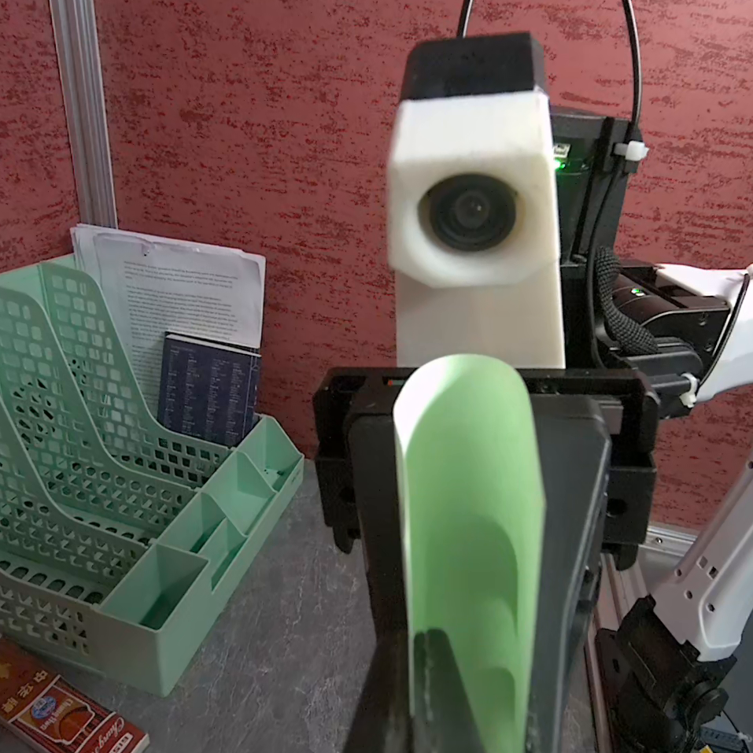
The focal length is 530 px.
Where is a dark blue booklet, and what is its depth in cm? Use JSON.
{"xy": [210, 373], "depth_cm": 70.9}
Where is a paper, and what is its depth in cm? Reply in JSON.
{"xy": [190, 288], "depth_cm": 70.2}
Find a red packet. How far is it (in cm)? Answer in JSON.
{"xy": [79, 733], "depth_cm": 45.6}
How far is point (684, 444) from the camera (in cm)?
75.4
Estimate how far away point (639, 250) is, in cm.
65.9
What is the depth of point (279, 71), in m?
0.641
